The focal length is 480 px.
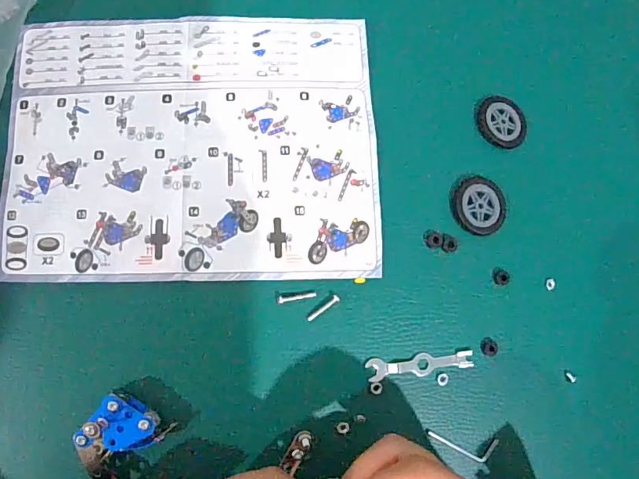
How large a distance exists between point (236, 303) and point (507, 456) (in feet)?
0.676

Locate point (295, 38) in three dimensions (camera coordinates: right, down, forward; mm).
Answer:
(-14, -130, 295)

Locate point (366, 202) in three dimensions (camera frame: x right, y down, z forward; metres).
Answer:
(0.028, -0.022, 0.285)

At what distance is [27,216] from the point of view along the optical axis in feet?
0.811

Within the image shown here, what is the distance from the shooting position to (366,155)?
0.949 feet

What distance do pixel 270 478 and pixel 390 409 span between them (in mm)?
102

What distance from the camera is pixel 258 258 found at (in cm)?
26.9

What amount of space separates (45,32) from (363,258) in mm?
249

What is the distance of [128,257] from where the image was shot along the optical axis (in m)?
0.256

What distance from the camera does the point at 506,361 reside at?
0.289 m

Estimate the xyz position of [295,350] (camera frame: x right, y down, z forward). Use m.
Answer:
(-0.013, 0.062, 0.268)

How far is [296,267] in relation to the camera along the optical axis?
0.893 feet

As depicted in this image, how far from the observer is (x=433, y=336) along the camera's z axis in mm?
283

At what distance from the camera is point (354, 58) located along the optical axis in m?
0.297

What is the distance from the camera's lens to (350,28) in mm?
298
